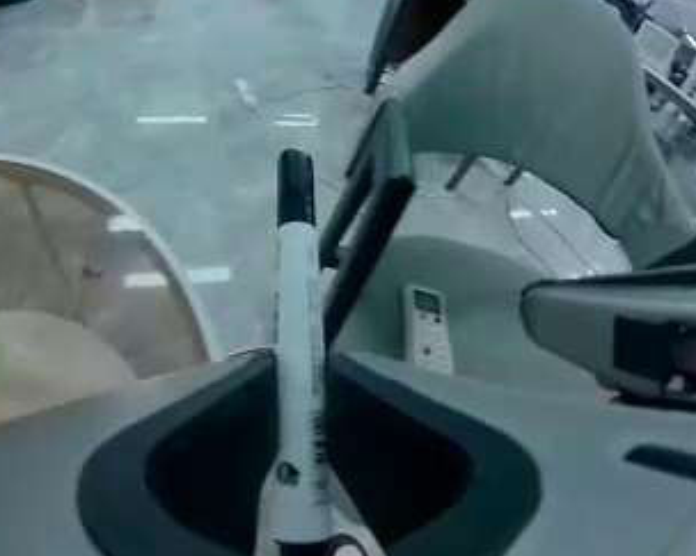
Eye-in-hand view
How far away does the surface at (491,310) sit from the point where this was shot? -> 0.426 m.
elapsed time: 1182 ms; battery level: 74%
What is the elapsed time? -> 1182 ms
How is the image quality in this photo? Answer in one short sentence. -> The image is a bit soft and has a cool, bluish-green tint.
If you measured from the camera, would the surface at (239,323) or the marker at (294,346) be closer? -> The marker at (294,346).
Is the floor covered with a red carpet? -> No, it's a shiny, pale floor.
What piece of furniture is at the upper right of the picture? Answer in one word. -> Chair
